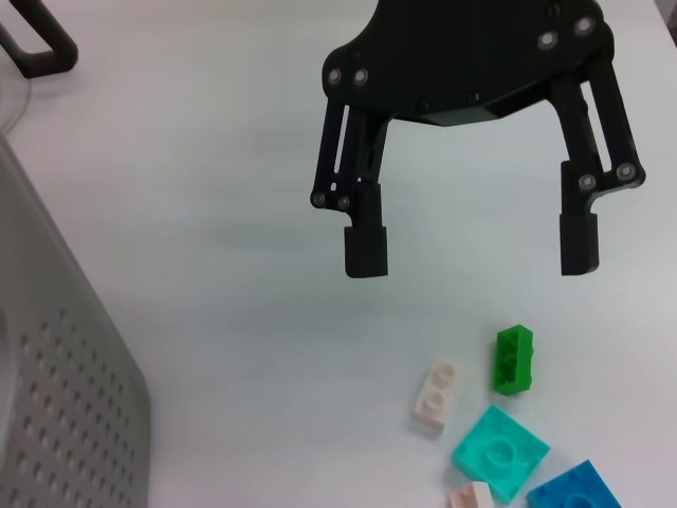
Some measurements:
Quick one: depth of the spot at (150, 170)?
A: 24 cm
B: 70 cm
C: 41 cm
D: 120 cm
C
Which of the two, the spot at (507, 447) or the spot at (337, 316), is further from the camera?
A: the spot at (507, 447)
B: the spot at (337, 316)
B
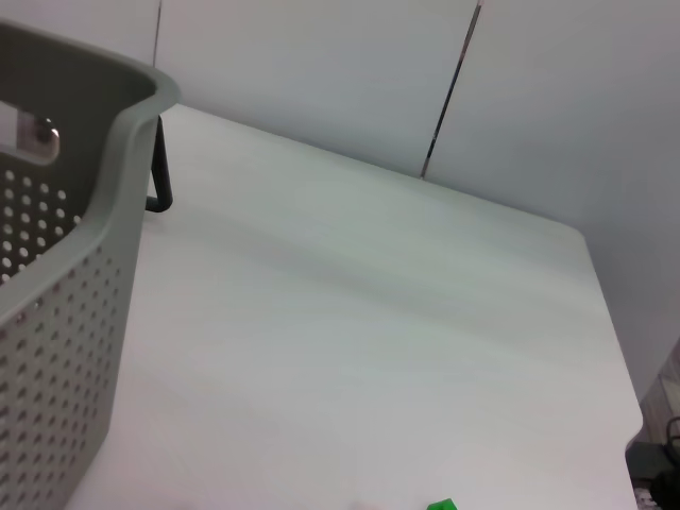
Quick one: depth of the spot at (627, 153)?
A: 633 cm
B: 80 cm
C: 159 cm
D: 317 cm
B
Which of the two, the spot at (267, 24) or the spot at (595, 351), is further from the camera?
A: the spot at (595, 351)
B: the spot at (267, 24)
B
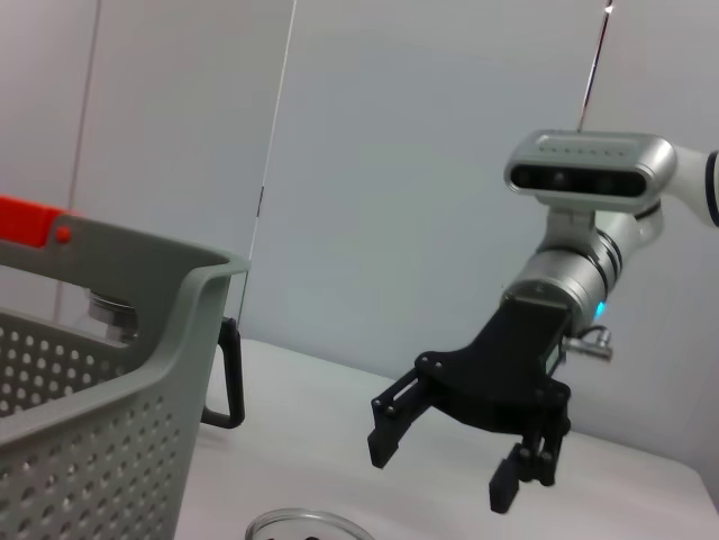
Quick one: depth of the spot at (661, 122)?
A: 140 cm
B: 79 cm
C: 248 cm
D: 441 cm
B
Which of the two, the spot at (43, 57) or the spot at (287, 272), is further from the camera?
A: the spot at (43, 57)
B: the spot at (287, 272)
B
